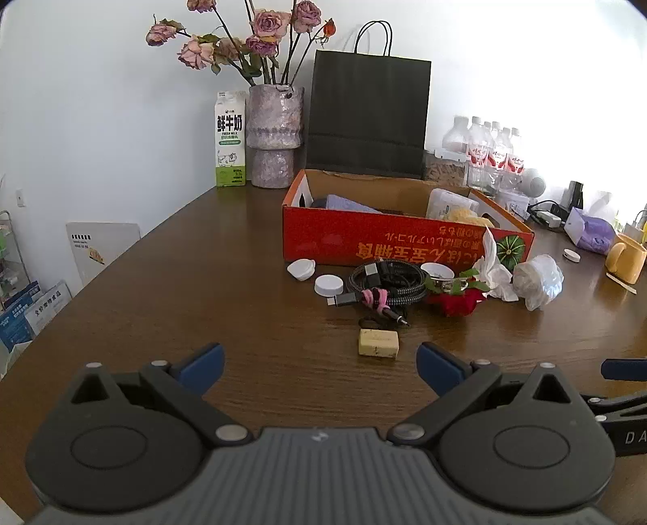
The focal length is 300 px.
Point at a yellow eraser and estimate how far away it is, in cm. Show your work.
Location: (378, 343)
Opposite edges: (357, 341), (399, 345)
Apparent span = sqrt((399 - 357)**2 + (345 - 341)**2) = 42 px
True span ~ 3.4 cm
Distance = focal length * true span / apparent span = 300 * 3.4 / 42 = 24.3 cm
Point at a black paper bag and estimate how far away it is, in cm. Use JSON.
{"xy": [368, 117], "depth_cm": 58.1}
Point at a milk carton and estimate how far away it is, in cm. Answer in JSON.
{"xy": [231, 139], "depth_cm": 63.5}
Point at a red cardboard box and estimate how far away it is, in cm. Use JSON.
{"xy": [404, 242], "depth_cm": 34.0}
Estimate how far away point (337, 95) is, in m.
0.566
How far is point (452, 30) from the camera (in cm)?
52.4
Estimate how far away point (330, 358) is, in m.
0.235
